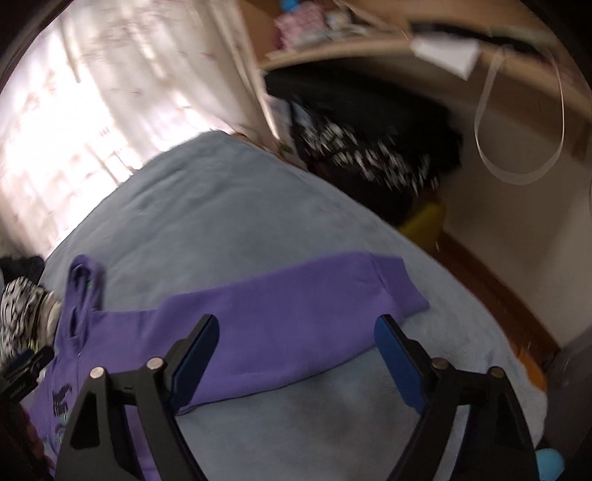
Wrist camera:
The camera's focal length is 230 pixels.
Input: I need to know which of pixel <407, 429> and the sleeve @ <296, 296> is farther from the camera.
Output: the sleeve @ <296, 296>
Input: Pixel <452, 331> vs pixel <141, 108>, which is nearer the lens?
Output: pixel <452, 331>
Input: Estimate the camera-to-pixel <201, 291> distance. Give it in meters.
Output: 0.323 metres
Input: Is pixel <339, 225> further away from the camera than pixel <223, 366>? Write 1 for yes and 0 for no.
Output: 1
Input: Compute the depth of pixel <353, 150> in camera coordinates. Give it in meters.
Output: 0.579 metres
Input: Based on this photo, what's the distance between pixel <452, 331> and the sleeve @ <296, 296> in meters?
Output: 0.196 metres
